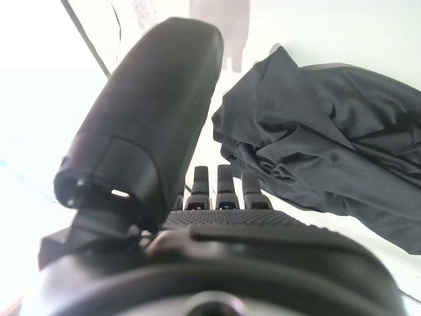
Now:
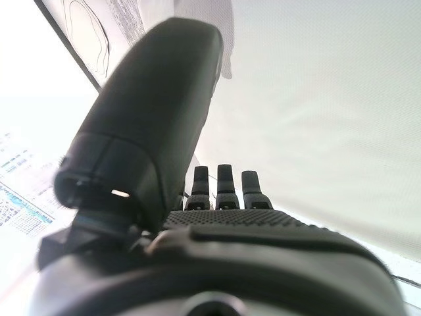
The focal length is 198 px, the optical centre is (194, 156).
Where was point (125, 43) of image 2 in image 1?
[138, 30]
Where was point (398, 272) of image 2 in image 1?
hidden
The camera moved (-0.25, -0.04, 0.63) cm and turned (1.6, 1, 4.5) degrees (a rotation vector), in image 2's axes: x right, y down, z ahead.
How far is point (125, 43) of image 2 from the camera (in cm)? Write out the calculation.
In image 1: (138, 30)
Lens distortion: small
With the camera's turn undone = (138, 30) rotated by (-1.6, -1, -4.5) degrees = (126, 42)
Shift in x = 126 - 125 = 1 px, too small to triangulate
Estimated depth: about 144.6 cm
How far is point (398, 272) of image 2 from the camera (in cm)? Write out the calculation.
In image 1: hidden, so can't triangulate
Estimated depth: about 38.2 cm
